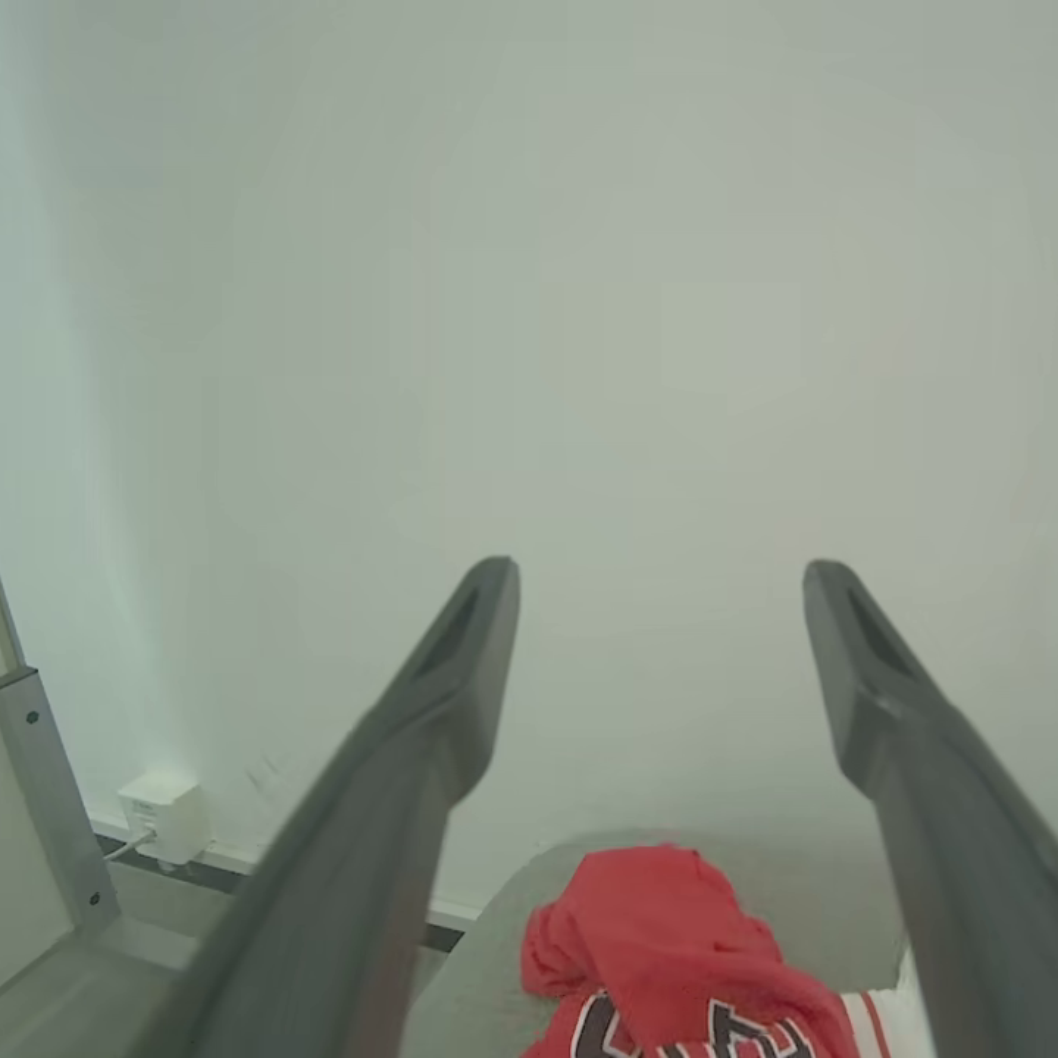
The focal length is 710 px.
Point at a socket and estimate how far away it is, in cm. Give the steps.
Location: (168, 823)
Edge pixels: (153, 771), (180, 866)
Apparent size = √((180 - 153)² + (866 - 771)²) = 99 px
True size ≈ 12.1 cm
Depth = focal length · true size / apparent size = 710 · 12.1 / 99 = 86.8 cm
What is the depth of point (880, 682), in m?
0.083
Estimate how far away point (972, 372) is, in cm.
49.3
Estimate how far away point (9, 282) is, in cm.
76.0
